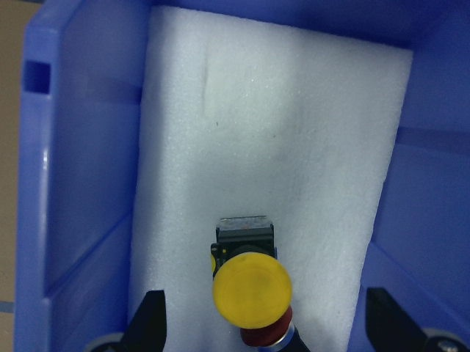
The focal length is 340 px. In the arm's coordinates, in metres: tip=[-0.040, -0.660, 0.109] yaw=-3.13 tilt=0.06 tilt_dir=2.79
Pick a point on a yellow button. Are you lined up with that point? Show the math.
Yellow button: at (252, 289)
Going straight down, the gripper lands at: (262, 297)
Gap right in the image ≈ -0.005 m
Gap up in the image ≈ 0.004 m
Image right, in the arm's axes = (cos(yaw), sin(yaw)) = (cos(-3.13), sin(-3.13)) = (-1.000, -0.012)
Image up, in the arm's axes = (-sin(yaw), cos(yaw)) = (0.012, -1.000)
Move = gap right × image right + gap up × image up = -0.005 × (-1.000, -0.012) + 0.004 × (0.012, -1.000) = (0.005, -0.004) m
New position = tip + move = (-0.040, -0.660) + (0.005, -0.004) = (-0.035, -0.664) m
Length of the move = √(0.005² + (-0.004)²) = 0.006 m
Lined up (within 0.02 m)? 0.006 < 0.02, so yes
